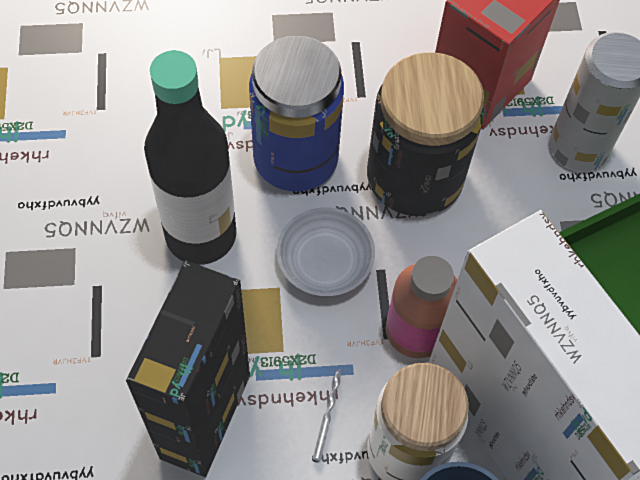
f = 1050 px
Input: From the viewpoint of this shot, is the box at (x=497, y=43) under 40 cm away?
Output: no
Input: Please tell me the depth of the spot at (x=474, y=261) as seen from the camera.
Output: The camera is separated from the spot at (x=474, y=261) by 64.3 cm.
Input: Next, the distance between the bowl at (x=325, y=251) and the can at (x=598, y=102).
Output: The straight-line distance between the bowl at (x=325, y=251) and the can at (x=598, y=102) is 24.8 cm.
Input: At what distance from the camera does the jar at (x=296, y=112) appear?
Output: In camera coordinates, the jar at (x=296, y=112) has a depth of 78.6 cm.
